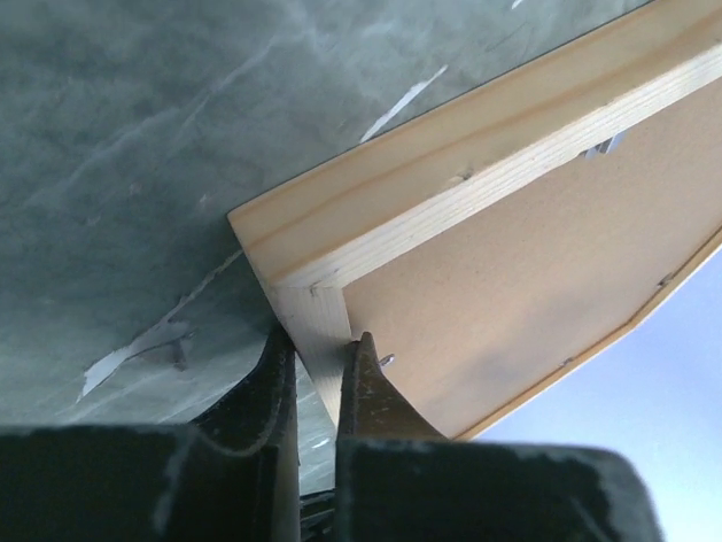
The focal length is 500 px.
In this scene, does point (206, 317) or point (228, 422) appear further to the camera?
point (206, 317)

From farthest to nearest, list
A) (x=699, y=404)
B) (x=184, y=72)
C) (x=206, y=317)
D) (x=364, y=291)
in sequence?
1. (x=699, y=404)
2. (x=364, y=291)
3. (x=206, y=317)
4. (x=184, y=72)

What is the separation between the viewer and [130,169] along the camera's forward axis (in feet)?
0.26

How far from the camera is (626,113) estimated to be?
0.12m

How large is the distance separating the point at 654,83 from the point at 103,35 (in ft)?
0.37

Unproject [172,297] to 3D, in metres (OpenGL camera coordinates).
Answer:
(-0.043, -0.006, -0.112)

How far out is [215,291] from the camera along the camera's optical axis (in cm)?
11.8

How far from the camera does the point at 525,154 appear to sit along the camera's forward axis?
0.348ft

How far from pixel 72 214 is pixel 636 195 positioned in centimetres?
22.1

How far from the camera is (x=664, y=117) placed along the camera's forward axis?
0.17 metres

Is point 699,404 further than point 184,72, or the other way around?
point 699,404

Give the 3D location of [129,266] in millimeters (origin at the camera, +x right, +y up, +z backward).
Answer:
(-46, 1, -97)

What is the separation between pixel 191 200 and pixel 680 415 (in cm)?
69.1

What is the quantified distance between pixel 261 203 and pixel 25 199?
4.1 cm

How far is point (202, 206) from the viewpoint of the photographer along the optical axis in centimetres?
9.6

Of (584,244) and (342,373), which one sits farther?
(584,244)

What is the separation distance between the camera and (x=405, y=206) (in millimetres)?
99

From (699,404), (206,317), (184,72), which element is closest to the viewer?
(184,72)

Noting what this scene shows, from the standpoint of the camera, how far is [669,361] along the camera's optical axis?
0.63 m

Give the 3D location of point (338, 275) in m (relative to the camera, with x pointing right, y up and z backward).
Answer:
(-0.005, -0.001, -0.102)

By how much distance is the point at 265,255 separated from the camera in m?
0.10

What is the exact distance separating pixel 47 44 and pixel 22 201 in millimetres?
26

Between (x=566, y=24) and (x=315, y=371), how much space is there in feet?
0.32
